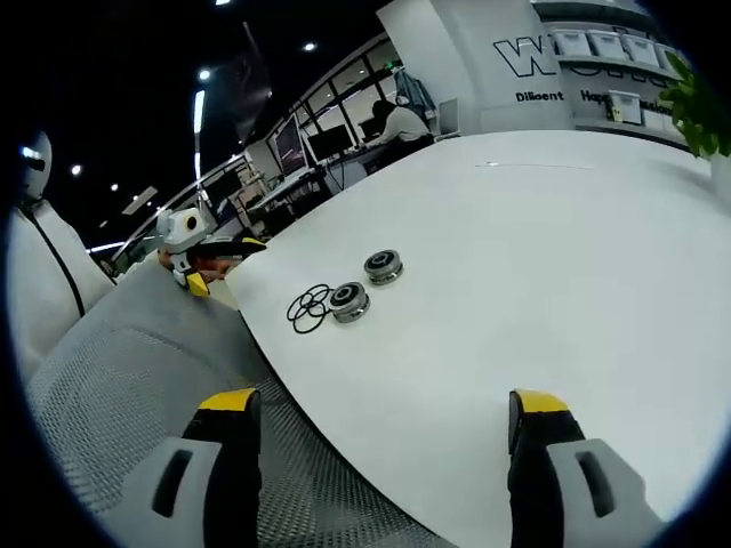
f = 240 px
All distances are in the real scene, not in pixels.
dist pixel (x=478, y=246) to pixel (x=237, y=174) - 4.03 metres.
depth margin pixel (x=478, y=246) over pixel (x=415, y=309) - 0.04 metres.
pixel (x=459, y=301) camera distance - 0.20 metres.
